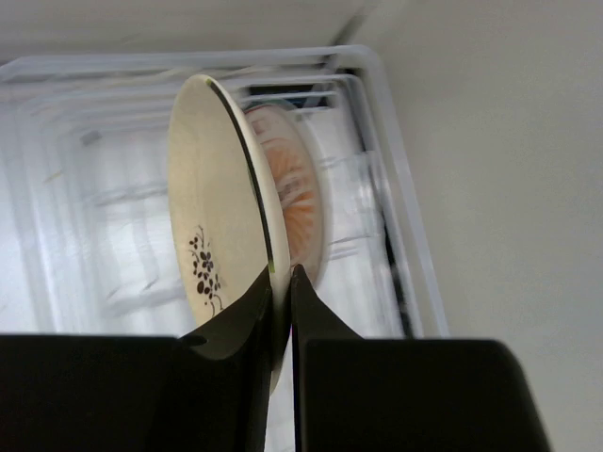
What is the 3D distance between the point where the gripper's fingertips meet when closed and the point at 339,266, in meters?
0.292

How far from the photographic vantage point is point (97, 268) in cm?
36.1

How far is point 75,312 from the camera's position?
13.83 inches

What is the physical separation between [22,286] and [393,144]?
0.430 meters

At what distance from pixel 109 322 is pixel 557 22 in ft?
1.497

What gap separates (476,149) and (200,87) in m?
0.291

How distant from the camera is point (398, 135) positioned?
1.531 feet

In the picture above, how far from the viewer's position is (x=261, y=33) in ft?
1.348

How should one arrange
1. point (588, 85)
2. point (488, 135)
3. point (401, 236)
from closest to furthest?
point (588, 85)
point (488, 135)
point (401, 236)

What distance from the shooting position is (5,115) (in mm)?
353

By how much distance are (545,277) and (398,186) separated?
0.206 meters

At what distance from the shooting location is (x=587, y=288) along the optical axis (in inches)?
10.77

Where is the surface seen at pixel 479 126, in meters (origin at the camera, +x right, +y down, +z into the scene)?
(0.170, -0.101, 0.351)

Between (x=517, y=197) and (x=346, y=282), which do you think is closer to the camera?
(x=517, y=197)

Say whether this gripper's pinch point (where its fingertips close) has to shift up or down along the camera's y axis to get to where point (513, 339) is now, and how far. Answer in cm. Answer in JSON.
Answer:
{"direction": "down", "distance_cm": 8.5}

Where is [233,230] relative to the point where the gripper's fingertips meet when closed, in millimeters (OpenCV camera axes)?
(-30, -17, 45)

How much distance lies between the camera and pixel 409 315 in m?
0.452

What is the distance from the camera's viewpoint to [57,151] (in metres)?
0.363

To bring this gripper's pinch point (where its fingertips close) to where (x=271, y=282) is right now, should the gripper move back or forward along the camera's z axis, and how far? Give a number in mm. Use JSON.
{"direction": "back", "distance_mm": 30}

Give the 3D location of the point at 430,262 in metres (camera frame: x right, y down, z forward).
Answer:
(0.156, 0.037, 0.448)

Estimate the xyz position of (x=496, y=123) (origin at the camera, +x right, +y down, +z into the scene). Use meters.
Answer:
(0.176, -0.098, 0.332)

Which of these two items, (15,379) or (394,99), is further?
(394,99)

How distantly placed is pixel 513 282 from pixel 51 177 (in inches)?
17.83

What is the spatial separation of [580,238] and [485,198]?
9.6cm

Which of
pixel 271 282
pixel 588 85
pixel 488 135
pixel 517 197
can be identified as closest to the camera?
pixel 271 282

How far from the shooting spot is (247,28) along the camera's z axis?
15.74 inches

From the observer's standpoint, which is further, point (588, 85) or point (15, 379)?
point (588, 85)
